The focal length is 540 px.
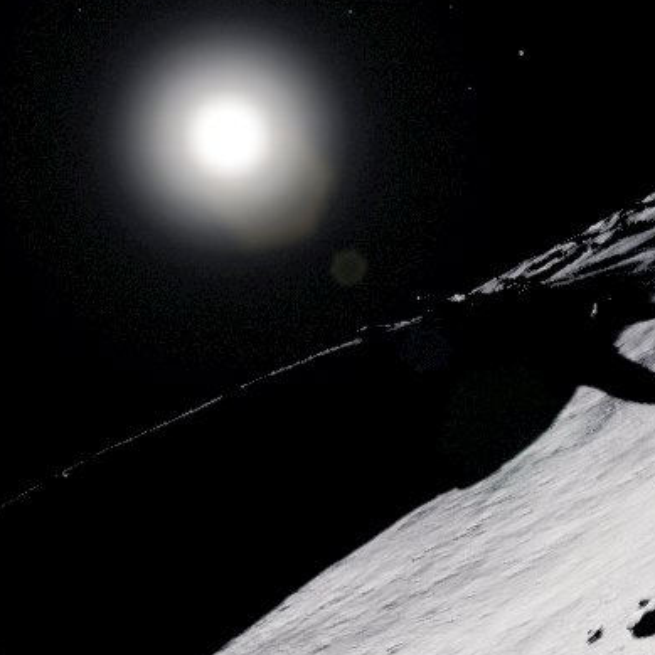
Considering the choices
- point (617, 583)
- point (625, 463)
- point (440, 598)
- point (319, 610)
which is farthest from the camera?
point (319, 610)

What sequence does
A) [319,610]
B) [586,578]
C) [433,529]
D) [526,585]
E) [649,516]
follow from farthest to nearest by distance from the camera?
[433,529], [319,610], [526,585], [649,516], [586,578]

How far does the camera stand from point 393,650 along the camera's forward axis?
22.9 meters

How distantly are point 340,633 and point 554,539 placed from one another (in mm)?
12111

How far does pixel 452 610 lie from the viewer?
23628 mm

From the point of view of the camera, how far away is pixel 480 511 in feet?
121

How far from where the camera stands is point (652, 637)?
10.1 m

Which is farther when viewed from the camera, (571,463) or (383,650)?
(571,463)

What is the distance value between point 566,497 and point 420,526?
1397cm

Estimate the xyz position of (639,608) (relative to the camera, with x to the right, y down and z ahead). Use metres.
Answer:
(6.71, 6.01, 11.16)

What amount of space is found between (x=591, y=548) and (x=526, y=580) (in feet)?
10.2

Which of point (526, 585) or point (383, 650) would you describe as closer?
point (526, 585)

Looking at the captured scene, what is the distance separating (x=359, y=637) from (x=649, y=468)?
16677 millimetres

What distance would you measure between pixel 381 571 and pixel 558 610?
20.2 m

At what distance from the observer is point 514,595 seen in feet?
70.4

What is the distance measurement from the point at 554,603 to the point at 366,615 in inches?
548

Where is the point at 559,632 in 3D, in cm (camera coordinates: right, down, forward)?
(659, 853, 1487)

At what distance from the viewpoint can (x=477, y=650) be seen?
18.5 metres

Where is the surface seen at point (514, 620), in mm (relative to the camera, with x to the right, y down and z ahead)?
(6697, 10309, 18868)

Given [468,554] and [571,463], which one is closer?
[468,554]

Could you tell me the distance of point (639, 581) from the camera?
13430 millimetres

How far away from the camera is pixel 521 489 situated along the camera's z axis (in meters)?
36.7

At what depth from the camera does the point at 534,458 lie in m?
41.9
